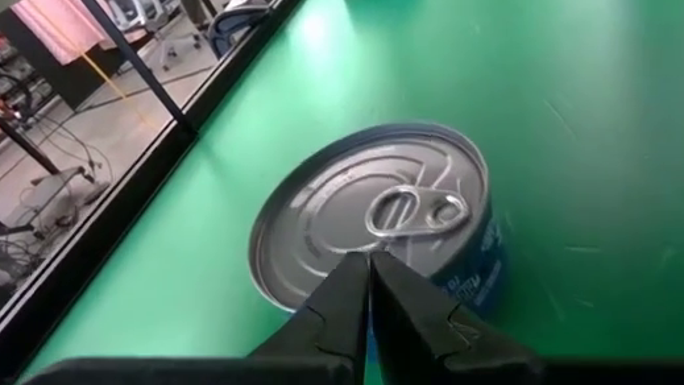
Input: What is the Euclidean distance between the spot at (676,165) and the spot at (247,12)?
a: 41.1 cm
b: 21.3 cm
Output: a
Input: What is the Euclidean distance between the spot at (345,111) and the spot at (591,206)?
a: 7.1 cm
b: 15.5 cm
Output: b
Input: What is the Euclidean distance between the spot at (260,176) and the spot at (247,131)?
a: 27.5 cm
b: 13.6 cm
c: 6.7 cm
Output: c
